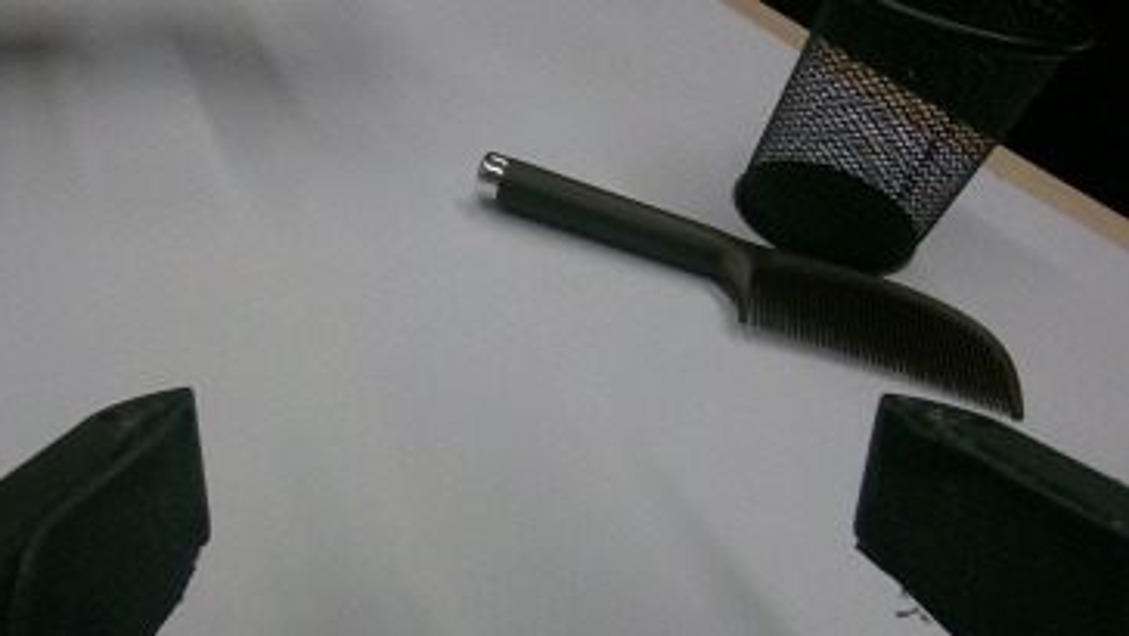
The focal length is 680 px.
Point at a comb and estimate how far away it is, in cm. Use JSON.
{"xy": [749, 280], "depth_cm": 25.6}
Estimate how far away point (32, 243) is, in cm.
23.5
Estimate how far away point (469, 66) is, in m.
0.374
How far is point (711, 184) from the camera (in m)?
0.322
